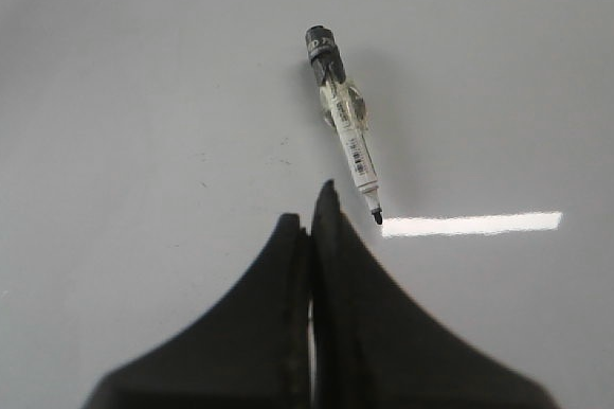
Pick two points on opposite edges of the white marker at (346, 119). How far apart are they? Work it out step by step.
Real size ≈ 12.7 cm
Edges: (323, 27), (371, 212)
Size in pixels = √((371 − 323)² + (212 − 27)²) = 191 px
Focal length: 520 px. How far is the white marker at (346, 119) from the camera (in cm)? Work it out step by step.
Distance = focal length × real size / size in pixels = 520 × 12.7 / 191 = 34.6 cm
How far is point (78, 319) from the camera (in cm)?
34.2
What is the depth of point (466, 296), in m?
0.329
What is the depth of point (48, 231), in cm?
35.8
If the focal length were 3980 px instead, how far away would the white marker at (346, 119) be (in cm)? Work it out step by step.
Distance = focal length × real size / size in pixels = 3980 × 12.7 / 191 = 264.6 cm
